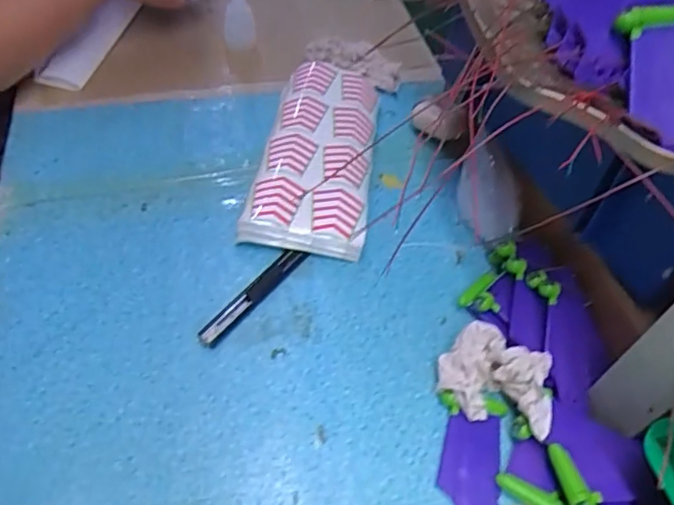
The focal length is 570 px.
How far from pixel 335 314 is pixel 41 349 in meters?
0.205

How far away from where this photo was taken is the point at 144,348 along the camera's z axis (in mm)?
393

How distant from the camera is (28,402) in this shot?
1.198 ft

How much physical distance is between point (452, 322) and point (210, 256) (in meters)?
0.195

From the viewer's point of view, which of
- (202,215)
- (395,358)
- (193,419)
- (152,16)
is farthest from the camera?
(152,16)

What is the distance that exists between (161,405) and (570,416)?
0.268 metres

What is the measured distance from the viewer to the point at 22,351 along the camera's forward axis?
38.6 centimetres

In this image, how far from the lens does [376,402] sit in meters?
0.389

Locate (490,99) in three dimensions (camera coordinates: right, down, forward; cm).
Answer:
(8.1, -8.1, 30.3)

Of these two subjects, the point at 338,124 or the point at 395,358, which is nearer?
the point at 395,358

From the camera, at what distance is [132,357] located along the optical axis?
389 mm

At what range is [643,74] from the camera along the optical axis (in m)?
0.298

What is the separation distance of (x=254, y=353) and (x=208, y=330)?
0.036m

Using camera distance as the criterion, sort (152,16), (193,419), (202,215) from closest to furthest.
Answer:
1. (193,419)
2. (202,215)
3. (152,16)

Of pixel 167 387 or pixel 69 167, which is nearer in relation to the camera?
pixel 167 387

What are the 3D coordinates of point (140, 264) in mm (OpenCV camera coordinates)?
(-151, 9, 436)

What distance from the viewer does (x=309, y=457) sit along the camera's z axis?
0.361 metres

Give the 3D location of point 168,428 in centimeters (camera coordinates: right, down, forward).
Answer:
(-10.8, 11.2, 36.4)

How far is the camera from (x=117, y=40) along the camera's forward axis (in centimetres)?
63.0

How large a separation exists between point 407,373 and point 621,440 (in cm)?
13.8

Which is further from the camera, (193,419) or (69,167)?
(69,167)

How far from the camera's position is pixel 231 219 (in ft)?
1.561

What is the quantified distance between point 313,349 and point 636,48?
270mm
